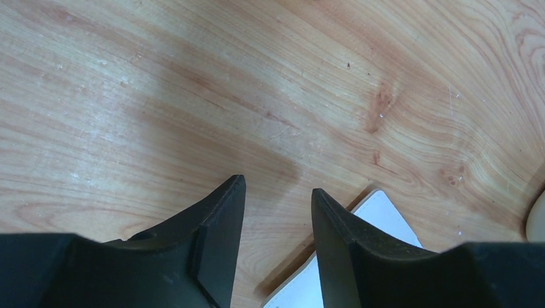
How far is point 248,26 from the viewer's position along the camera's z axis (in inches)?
5.19

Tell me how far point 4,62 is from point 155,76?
0.053 meters

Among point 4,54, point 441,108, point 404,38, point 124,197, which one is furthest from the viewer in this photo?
point 441,108

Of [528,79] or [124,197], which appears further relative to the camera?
[528,79]

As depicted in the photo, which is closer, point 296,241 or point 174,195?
point 174,195

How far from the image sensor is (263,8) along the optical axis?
0.132m

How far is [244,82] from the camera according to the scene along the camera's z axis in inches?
5.46

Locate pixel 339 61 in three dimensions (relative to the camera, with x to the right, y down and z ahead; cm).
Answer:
(3.5, -4.9, 15.1)

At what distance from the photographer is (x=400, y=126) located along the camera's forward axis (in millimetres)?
176

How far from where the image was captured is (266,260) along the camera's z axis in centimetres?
17.4

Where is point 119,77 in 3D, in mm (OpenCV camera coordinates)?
(-65, -32, 122)

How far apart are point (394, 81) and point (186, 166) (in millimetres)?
125

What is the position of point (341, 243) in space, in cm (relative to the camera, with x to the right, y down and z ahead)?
(2.0, 2.6, 8.4)

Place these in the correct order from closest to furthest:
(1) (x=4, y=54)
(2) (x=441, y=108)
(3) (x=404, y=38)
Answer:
(1) (x=4, y=54)
(3) (x=404, y=38)
(2) (x=441, y=108)

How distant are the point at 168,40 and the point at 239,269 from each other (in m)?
0.129

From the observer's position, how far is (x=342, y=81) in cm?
15.5

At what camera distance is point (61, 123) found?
0.392 ft

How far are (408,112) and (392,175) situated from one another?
0.041 metres

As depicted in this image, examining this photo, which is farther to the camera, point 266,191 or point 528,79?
point 528,79

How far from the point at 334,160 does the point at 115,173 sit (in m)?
0.115

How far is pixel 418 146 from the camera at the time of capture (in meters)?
0.186

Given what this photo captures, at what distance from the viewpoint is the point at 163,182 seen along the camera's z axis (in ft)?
0.460

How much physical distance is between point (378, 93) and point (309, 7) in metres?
0.062
